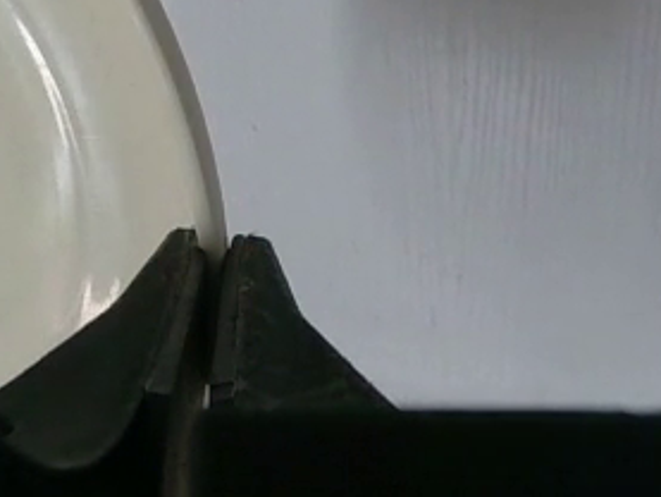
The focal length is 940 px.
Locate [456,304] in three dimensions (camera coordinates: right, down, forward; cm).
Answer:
(5.4, 2.3, 41.7)

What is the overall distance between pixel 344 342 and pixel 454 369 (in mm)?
55

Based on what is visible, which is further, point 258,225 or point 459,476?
point 258,225

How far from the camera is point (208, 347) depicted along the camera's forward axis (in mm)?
108

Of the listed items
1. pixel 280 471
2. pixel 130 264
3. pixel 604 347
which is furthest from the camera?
pixel 604 347

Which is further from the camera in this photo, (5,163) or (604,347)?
(604,347)

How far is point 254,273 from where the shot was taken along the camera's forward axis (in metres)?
0.121

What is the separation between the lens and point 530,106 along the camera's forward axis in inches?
14.36

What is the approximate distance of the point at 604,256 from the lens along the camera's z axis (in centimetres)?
37.6

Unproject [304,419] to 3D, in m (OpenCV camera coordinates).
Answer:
(-0.001, 0.006, 0.035)

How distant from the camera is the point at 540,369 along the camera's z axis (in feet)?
1.344

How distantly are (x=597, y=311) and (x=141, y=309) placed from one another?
12.11 inches

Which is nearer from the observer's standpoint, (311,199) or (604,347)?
(604,347)

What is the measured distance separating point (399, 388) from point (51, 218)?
299 mm

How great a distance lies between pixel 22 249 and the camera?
0.175m

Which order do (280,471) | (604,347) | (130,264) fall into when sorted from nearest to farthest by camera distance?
(280,471) → (130,264) → (604,347)

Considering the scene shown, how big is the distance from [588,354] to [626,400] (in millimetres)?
23

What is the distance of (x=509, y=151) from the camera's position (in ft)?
1.235

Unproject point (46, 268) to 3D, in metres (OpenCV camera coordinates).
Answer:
(-0.054, 0.004, 0.175)

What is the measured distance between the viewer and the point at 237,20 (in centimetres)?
41.1

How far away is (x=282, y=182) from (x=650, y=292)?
6.45 inches

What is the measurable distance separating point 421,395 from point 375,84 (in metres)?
0.147

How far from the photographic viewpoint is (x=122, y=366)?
90mm
